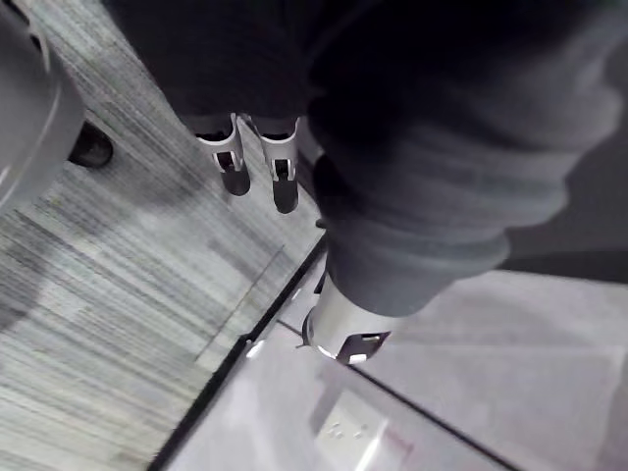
[request] How far away does pixel column 76, row 403 sit from the point where this was shot?
(A) 28 centimeters
(B) 59 centimeters
[reply] B
[request] Pixel column 31, row 280 and pixel column 448, row 204: which of them is farther from the lens?
(A) pixel column 31, row 280
(B) pixel column 448, row 204
[reply] A
[request] how far past pixel column 238, row 26 is pixel column 230, row 119, depth-wise
(A) 5 centimeters
(B) 1 centimeter
(C) 2 centimeters
(D) 11 centimeters
[reply] A
[request] From this vantage point, how far off is pixel column 382, row 171?
(A) 7 centimeters
(B) 3 centimeters
(C) 14 centimeters
[reply] A
[request] Say the depth of pixel column 76, row 317.
(A) 95 centimeters
(B) 56 centimeters
[reply] B
[request] Give an estimate of the distance between pixel column 31, row 280 and pixel column 448, row 204.
(A) 39 centimeters
(B) 70 centimeters
[reply] B
[request] Measure the straight-line distance from pixel column 238, row 26 to pixel column 76, row 317.
(A) 69 centimeters
(B) 44 centimeters
[reply] A
